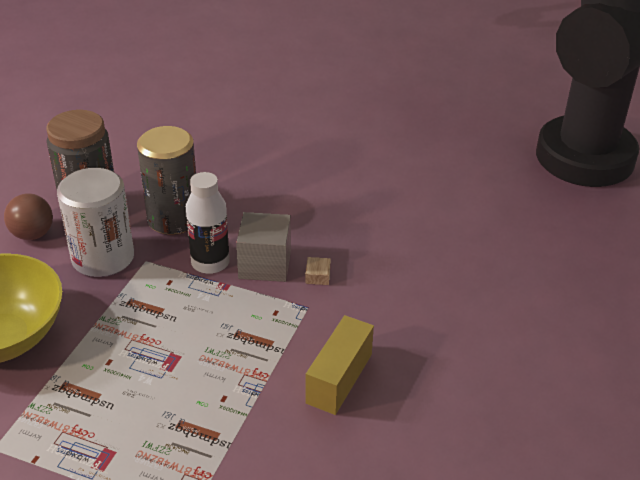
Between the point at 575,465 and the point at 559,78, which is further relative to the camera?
the point at 559,78

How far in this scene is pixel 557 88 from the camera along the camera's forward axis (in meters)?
1.424

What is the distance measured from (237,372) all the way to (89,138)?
33.0cm

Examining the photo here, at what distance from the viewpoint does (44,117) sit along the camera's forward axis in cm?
133.8

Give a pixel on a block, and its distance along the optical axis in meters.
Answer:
(318, 271), 1.064 meters

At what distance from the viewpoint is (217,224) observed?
1042mm

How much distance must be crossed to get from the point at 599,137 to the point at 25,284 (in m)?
0.743

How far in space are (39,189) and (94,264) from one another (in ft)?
0.673

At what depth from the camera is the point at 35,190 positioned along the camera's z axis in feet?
3.946

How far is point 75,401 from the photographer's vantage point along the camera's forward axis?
93.3 centimetres

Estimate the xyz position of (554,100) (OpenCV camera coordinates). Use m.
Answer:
(0.357, -0.212, 1.396)

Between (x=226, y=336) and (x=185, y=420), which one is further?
(x=226, y=336)

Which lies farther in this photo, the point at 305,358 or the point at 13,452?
the point at 305,358

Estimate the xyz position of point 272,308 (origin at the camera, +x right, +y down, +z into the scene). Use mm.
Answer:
(-54, 78, 1040)

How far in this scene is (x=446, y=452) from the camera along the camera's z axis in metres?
0.892

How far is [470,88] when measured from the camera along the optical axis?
141.9 cm

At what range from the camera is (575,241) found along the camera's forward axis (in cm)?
114.0

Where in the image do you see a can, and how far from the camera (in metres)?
(96, 221), 1.019 metres

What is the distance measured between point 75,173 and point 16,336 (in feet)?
0.637
